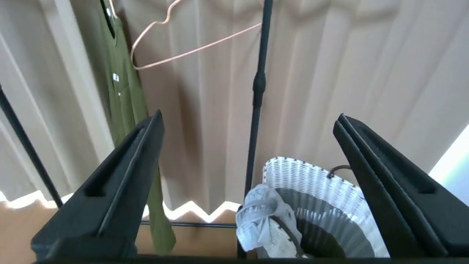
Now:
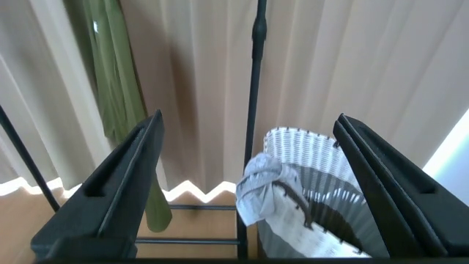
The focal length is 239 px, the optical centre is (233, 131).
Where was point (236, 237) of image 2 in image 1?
[236, 256]
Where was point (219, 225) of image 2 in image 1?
[220, 244]
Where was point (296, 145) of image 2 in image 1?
[293, 172]
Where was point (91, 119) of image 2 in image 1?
[104, 145]
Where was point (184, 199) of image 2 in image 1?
[187, 219]
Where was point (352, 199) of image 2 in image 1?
[345, 223]
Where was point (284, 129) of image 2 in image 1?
[282, 158]
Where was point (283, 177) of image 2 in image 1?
[279, 213]
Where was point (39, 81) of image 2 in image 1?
[61, 114]
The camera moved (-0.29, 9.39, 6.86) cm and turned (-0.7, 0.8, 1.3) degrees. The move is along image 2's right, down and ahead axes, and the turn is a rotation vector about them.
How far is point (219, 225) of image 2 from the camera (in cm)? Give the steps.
Same point in image 1: (220, 244)
Lens distortion: small
With the camera's turn undone = (220, 244) rotated by (0.7, -0.8, -1.3) degrees = (219, 241)
Parallax in y = 241 - 225 = 16 px
Pixels from centre = 241 - 131 = 110 px
Depth = (focal length * move down - pixels from centre * move ahead) / parallax = (239 * 9.39 - 110 * 6.86) / 16 = (2244.21 - 754.6) / 16 = 1489.61 / 16 = 93.1 cm
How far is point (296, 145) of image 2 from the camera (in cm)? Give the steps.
Same point in image 1: (293, 172)
Lens distortion: small
With the camera's turn undone = (293, 172) rotated by (0.7, -0.8, -1.3) degrees = (290, 168)
Parallax in y = 168 - 145 = 23 px
Pixels from centre = 168 - 131 = 37 px
Depth = (focal length * move down - pixels from centre * move ahead) / parallax = (239 * 9.39 - 37 * 6.86) / 23 = (2244.21 - 253.82) / 23 = 1990.39 / 23 = 86.5 cm
